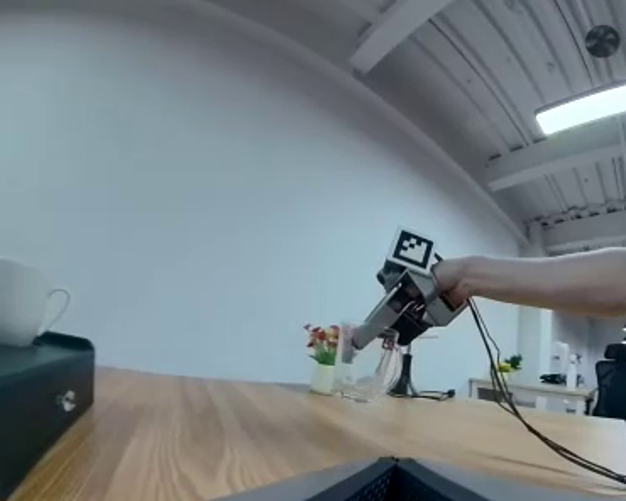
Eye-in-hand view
| nearest to cam (pixel (406, 247)|pixel (379, 493)) | pixel (379, 493) |
| camera range to pixel (386, 469) | 7 cm |
| pixel (224, 489) distance from viewpoint | 13 cm |
| spatial distance pixel (379, 493) to pixel (386, 469) | 1 cm |
| pixel (410, 452) z distance from camera | 22 cm |
| pixel (403, 288) distance to camera | 35 cm |
